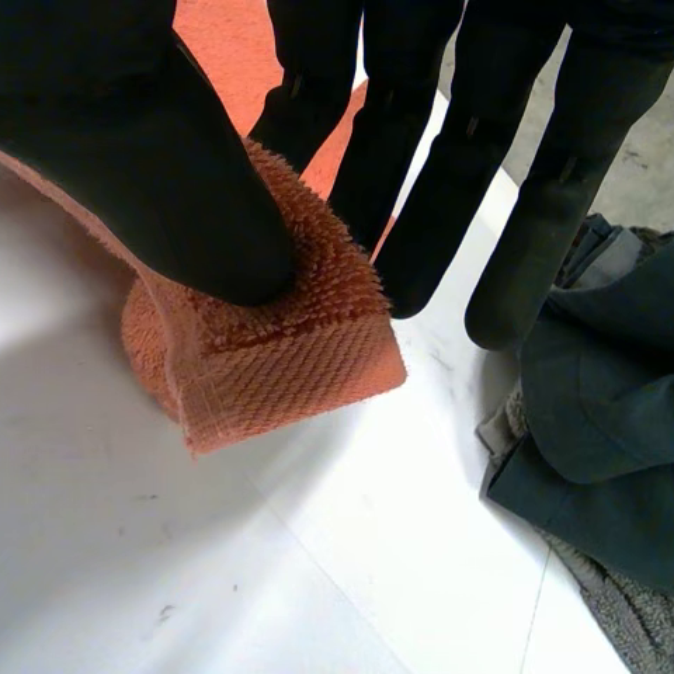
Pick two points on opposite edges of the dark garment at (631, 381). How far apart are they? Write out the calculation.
Actual span ≈ 18.9 cm
Edges: (631, 228), (631, 579)
Span in the image = 579 - 228 = 351 px
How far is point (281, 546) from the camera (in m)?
0.197
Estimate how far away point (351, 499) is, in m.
0.229
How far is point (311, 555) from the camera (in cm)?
20.3
